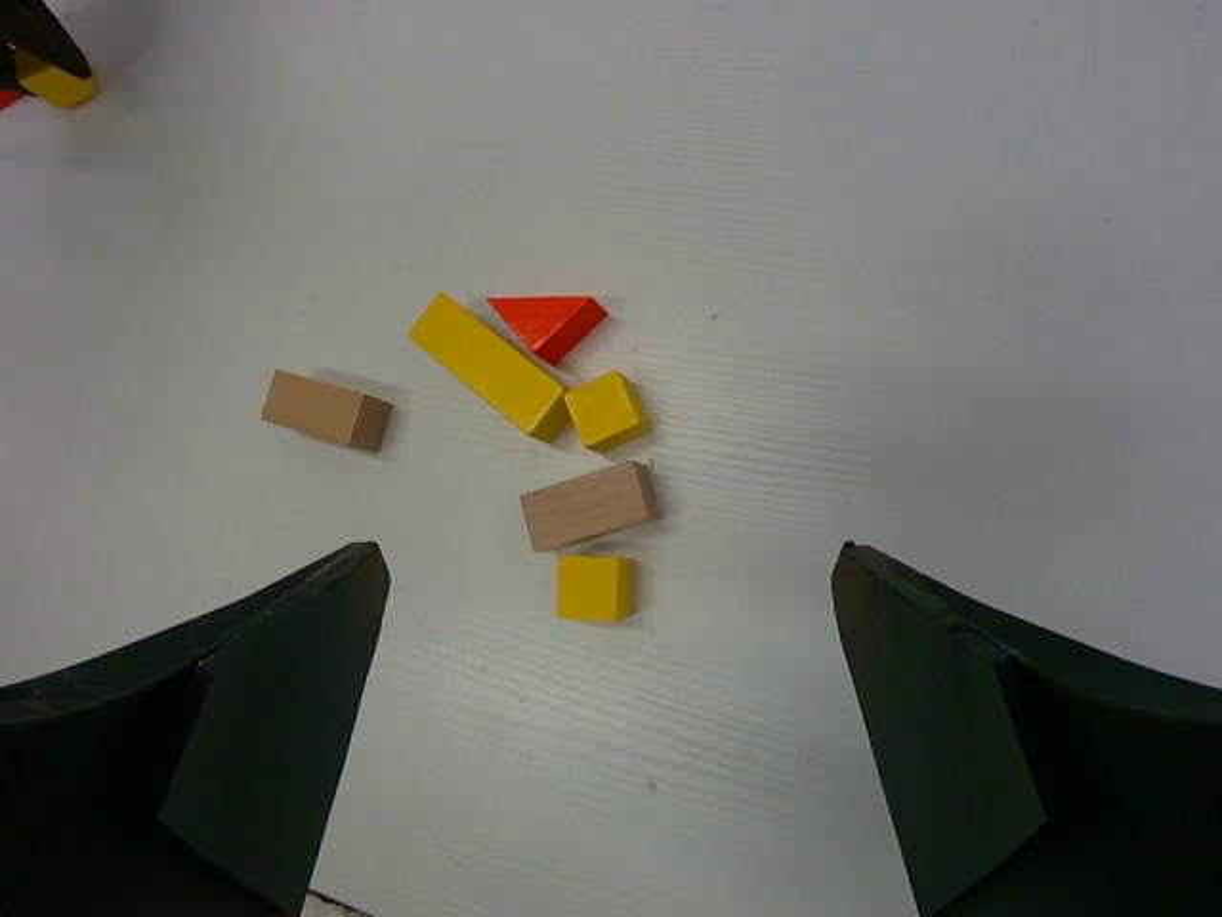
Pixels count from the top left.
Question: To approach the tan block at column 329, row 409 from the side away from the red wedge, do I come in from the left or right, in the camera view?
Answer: left

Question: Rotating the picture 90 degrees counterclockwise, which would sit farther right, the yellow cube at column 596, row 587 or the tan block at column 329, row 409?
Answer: the yellow cube

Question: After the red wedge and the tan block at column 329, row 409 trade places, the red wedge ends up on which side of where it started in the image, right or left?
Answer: left

